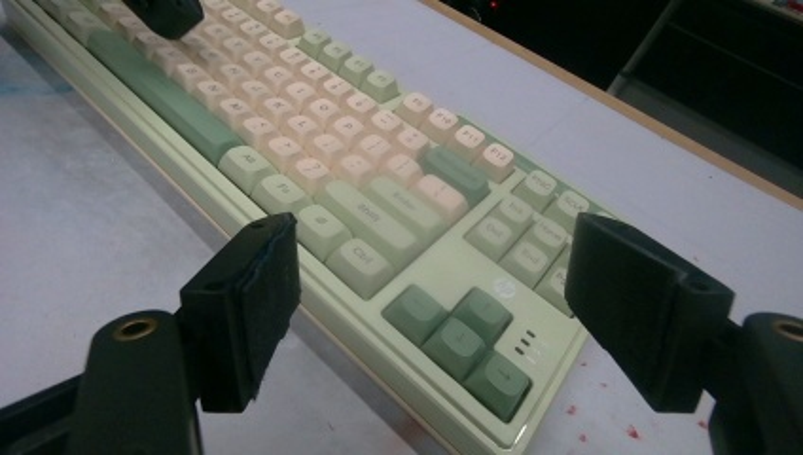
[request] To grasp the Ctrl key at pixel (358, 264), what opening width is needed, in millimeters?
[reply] Something like 22 millimeters.
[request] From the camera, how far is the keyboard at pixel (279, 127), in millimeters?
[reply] Somewhere near 209 millimeters.
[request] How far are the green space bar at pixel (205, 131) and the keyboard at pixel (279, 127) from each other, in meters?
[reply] My estimate is 0.035 meters.
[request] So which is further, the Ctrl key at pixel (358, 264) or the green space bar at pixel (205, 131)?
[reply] The green space bar, it's more distant.
